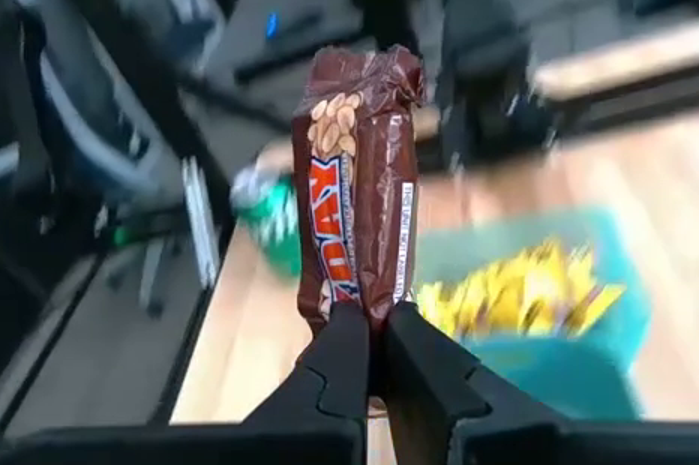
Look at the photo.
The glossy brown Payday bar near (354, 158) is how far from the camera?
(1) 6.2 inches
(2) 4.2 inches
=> 2
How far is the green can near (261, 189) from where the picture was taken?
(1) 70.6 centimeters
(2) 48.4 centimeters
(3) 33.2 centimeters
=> 2
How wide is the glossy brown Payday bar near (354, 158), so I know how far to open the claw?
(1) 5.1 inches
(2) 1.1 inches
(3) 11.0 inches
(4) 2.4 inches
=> 2
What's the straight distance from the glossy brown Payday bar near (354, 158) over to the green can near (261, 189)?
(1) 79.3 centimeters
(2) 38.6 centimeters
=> 2
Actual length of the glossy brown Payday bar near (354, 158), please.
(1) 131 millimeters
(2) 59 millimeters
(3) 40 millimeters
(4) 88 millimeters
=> 2
